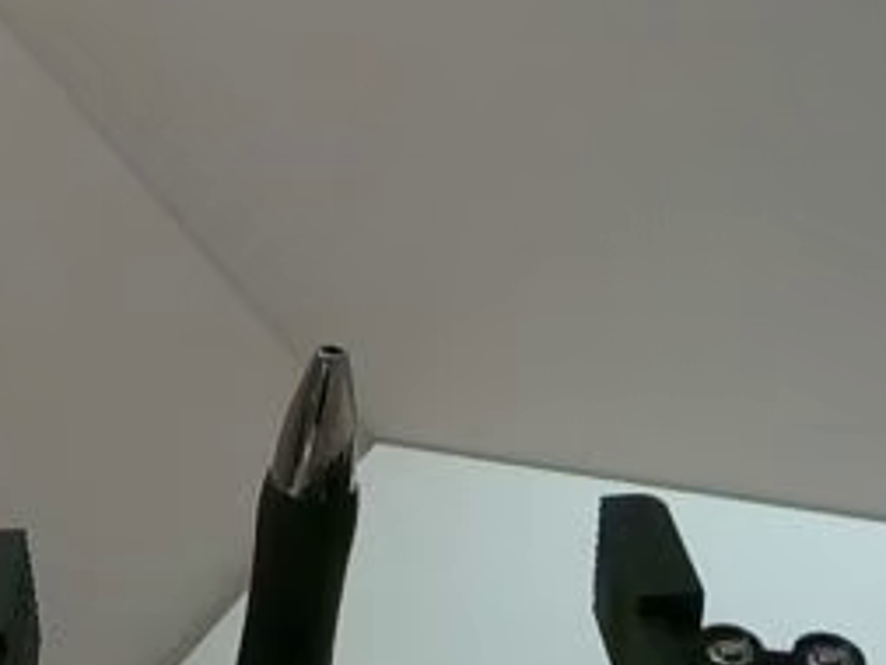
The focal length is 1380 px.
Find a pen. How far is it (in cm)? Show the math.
Pixel: (281, 649)
Opposite edges: (251, 587), (341, 602)
Apparent size = sqrt((341 - 251)**2 + (602 - 587)**2) = 91 px
Physical size ~ 1.1 cm
Distance from the camera = focal length * physical size / apparent size = 1380 * 1.1 / 91 = 16.7 cm
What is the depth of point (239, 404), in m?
0.863
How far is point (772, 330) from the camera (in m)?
0.482
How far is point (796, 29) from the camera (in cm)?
36.7
